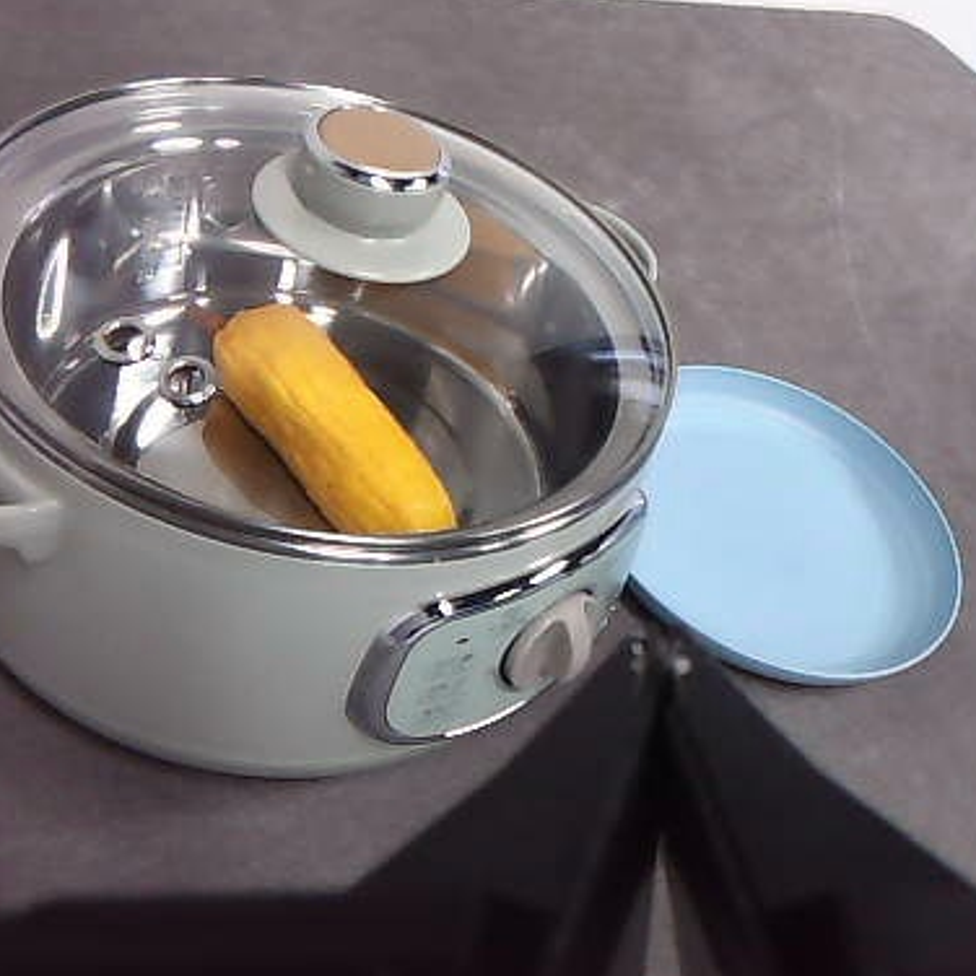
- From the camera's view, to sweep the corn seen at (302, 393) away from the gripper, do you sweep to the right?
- No
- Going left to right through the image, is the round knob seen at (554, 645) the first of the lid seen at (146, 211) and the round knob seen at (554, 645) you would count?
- No
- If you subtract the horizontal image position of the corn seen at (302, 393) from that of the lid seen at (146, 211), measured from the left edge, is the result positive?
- No
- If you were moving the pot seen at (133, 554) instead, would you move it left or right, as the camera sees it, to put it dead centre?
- Right
